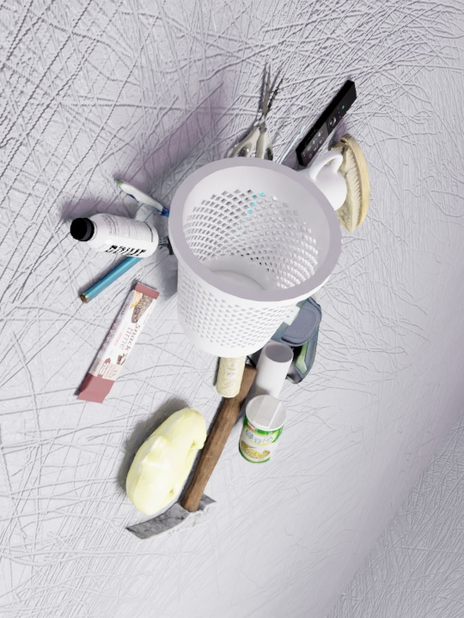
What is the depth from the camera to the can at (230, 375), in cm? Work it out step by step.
Edge pixels: (233, 357), (226, 398)
Real size across the line of sight ≈ 6.5 cm
Size in pixels = sqrt((233 - 226)^2 + (398 - 357)^2) = 42 px
Focal length ≈ 790 px
Depth = focal length * real size / size in pixels = 790 * 6.5 / 42 = 122.3 cm
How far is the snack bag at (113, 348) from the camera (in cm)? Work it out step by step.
Edge pixels: (148, 285), (88, 401)
Real size across the line of sight ≈ 16.0 cm
Size in pixels = sqrt((148 - 88)^2 + (401 - 285)^2) = 131 px
Depth = focal length * real size / size in pixels = 790 * 16.0 / 131 = 96.5 cm
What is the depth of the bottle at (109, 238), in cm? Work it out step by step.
Edge pixels: (70, 227), (159, 241)
Real size across the line of sight ≈ 9.7 cm
Size in pixels = sqrt((159 - 70)^2 + (241 - 227)^2) = 90 px
Depth = focal length * real size / size in pixels = 790 * 9.7 / 90 = 85.1 cm
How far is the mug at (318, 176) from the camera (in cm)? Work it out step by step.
Edge pixels: (292, 172), (338, 217)
Real size across the line of sight ≈ 9.3 cm
Size in pixels = sqrt((338 - 292)^2 + (217 - 172)^2) = 64 px
Depth = focal length * real size / size in pixels = 790 * 9.3 / 64 = 114.8 cm
